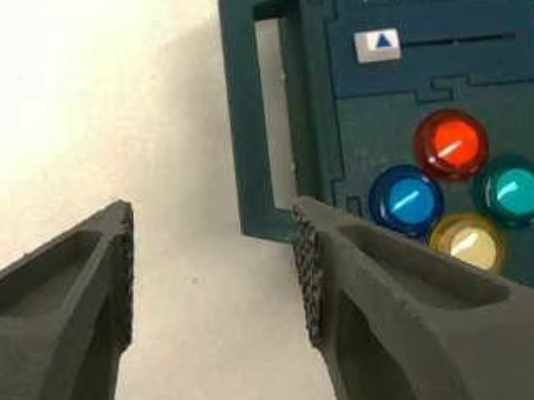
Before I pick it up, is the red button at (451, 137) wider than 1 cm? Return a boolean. True
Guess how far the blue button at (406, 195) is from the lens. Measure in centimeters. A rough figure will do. The blue button at (406, 195) sits about 31 cm away.
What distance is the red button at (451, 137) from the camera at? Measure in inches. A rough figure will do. Around 12 in.
